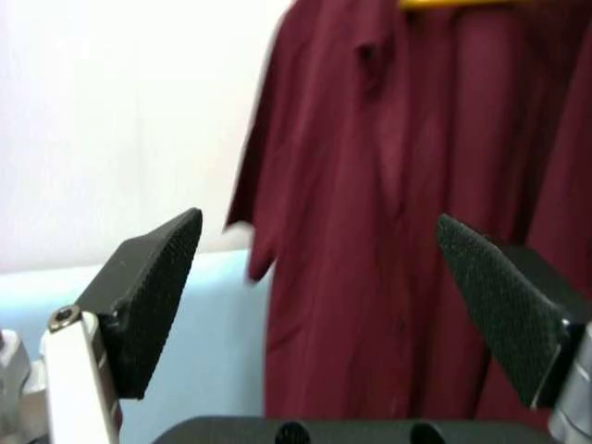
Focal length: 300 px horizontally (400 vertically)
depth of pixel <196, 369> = 0.653 m
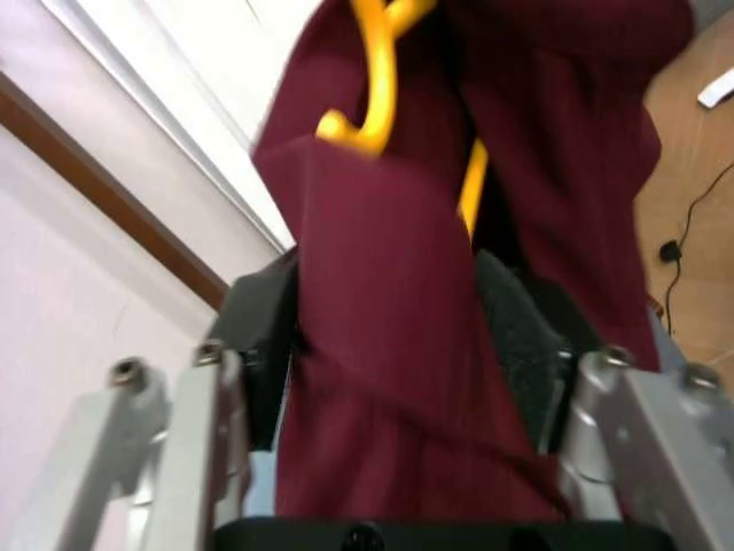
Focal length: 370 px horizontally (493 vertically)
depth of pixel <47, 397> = 0.532 m
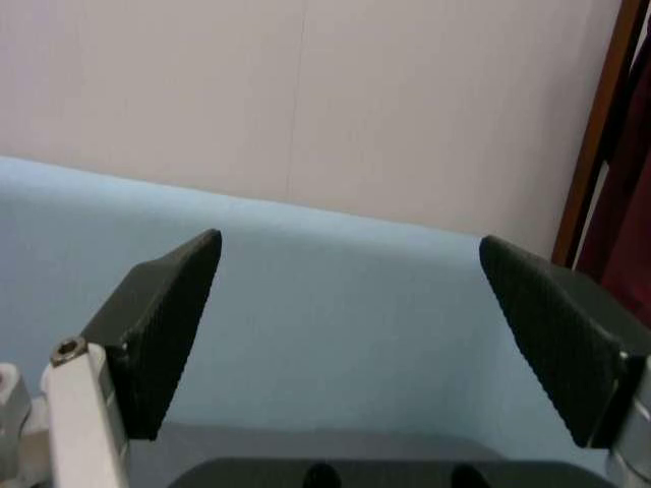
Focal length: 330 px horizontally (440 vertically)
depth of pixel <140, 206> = 0.322 m
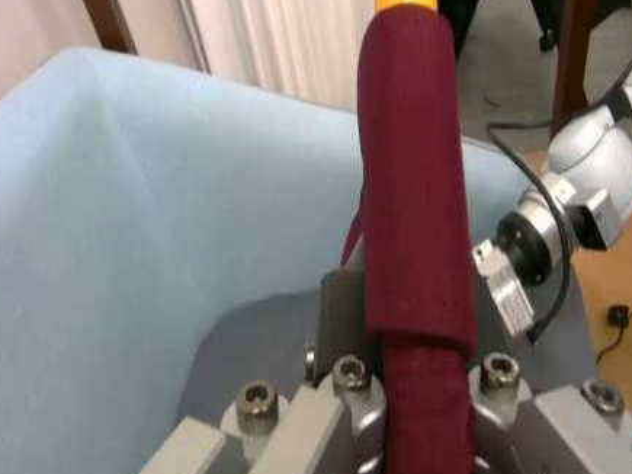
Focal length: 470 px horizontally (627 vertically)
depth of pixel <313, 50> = 1.229 m
